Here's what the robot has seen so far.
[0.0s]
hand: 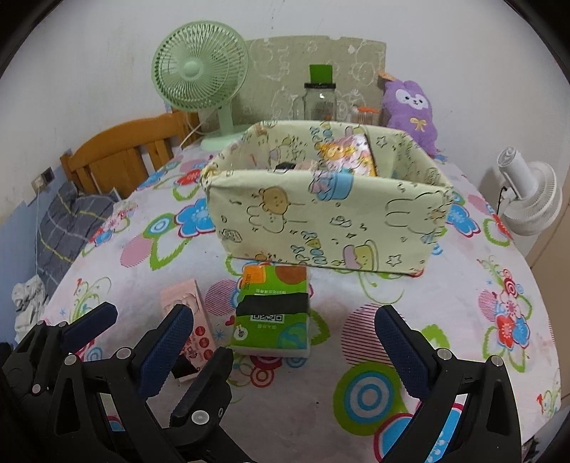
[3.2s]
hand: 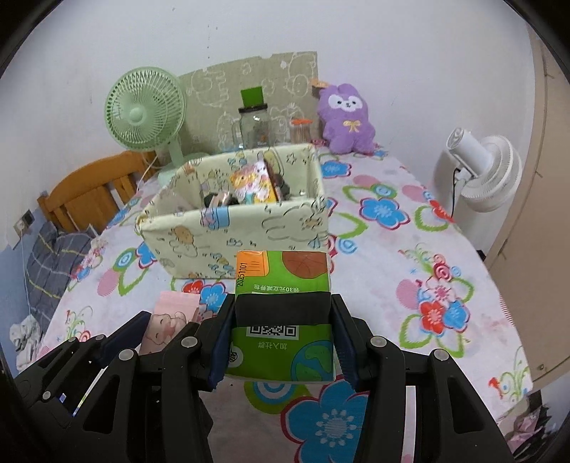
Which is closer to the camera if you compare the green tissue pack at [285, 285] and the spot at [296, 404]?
green tissue pack at [285, 285]
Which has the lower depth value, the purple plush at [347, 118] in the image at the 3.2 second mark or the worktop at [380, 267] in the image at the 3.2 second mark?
worktop
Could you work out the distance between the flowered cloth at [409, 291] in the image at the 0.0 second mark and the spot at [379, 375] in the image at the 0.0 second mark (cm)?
8.5
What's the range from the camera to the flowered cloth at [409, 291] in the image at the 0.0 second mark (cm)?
17.7
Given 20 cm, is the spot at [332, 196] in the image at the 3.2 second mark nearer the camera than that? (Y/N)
N
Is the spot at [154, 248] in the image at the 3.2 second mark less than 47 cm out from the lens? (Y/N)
Y
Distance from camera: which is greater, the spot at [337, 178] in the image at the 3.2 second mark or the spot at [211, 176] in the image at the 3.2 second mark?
spot at [337, 178] in the image at the 3.2 second mark
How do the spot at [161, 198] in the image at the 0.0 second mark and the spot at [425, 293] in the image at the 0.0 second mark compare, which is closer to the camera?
spot at [425, 293] in the image at the 0.0 second mark
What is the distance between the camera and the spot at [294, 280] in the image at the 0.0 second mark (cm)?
17.3
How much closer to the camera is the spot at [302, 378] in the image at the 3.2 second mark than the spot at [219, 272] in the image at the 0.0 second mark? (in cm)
13.1
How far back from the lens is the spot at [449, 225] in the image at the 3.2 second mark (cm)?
27.3
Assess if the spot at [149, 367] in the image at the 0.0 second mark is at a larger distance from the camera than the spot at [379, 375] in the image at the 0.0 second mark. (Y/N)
N
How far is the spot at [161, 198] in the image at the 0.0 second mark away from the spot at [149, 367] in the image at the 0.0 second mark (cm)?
33.9
